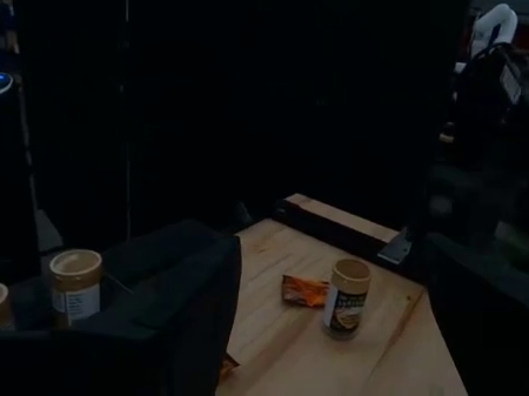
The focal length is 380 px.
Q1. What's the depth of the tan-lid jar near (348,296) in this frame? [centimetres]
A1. About 54.8 cm.

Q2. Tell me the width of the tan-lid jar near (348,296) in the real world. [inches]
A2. About 2.2 in.

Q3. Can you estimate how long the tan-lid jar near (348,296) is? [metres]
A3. About 0.113 m.

